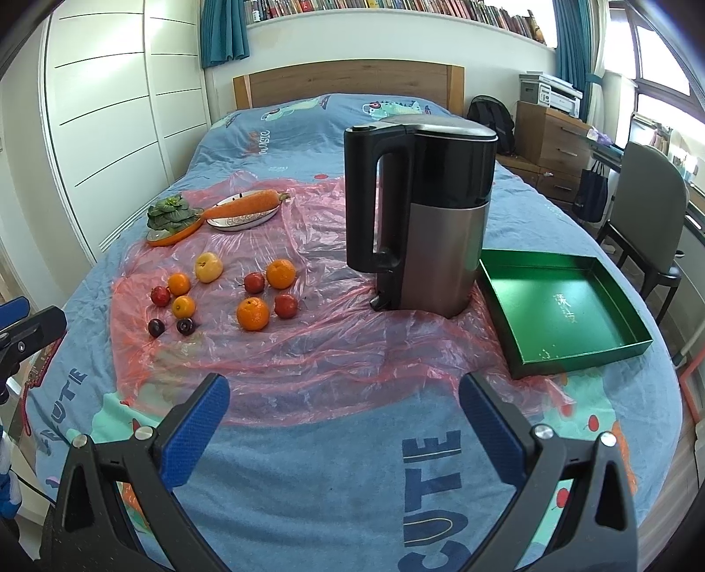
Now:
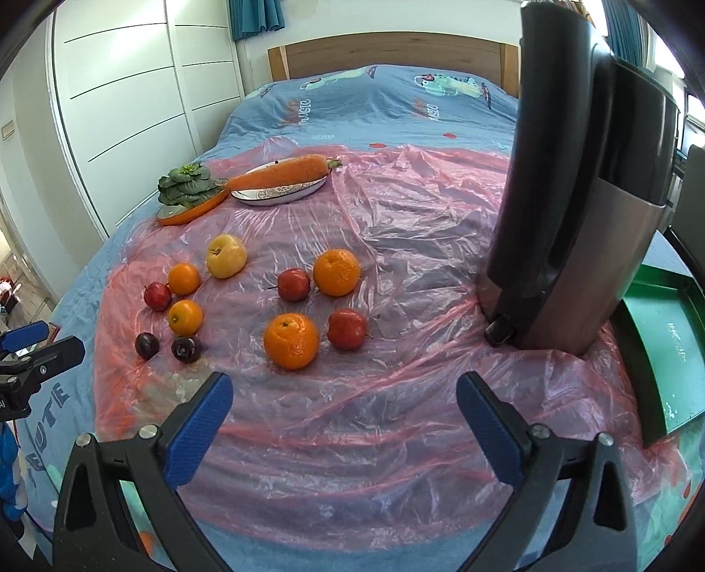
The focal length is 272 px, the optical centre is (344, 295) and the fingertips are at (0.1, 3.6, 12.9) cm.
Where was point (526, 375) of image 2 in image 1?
[393, 324]
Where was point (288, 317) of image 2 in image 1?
[251, 299]
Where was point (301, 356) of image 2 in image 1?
[259, 321]
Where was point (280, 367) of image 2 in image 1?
[247, 330]
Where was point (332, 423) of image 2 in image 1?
[276, 355]
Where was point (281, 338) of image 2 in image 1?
[247, 310]
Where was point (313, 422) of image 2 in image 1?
[265, 354]
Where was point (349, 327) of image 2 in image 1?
[286, 303]
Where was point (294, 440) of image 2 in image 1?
[255, 366]
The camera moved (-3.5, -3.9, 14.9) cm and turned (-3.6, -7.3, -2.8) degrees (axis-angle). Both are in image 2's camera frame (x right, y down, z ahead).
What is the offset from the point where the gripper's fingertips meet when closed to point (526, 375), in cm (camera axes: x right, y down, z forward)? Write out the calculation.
Same point in image 1: (393, 324)
Lens distortion: too large to triangulate
Estimated depth ~ 15.6 cm
Right of the camera ~ 13.1 cm
Down from the camera ~ 5.7 cm
Offset = (right, down, depth) - fingertips = (13.1, 5.7, 15.6) - (0.1, 3.6, 12.9) = (13.0, 2.1, 2.7) cm
Would the fingertips close on that exact spot? no
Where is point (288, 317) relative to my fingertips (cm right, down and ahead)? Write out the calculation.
Same point in image 1: (251, 299)
Lens distortion: small
Without the rotation = (251, 299) rotated by (3.6, 7.3, 2.8) degrees = (289, 278)
Disparity in y = 278 - 317 = -39 px
Pixels from centre = 278 - 295 = -17 px
Depth = (focal length * move down - pixels from centre * move ahead) / disparity = (272 * (-3.9) - (-17) * 14.9) / (-39) = (-1060.8 - (-253.3)) / (-39) = -807.5 / (-39) = 20.7 cm
Right of the camera = (x - centre x) * depth / focal length = (288 - 344) * 20.7 / 272 = -4.3 cm
Down from the camera = (y - centre y) * depth / focal length = (317 - 295) * 20.7 / 272 = 1.7 cm
Offset = (right, down, depth) - fingertips = (-4.3, 1.7, 20.7) - (0.1, 3.6, 12.9) = (-4.4, -1.9, 7.8) cm
Would the fingertips close on that exact spot? no
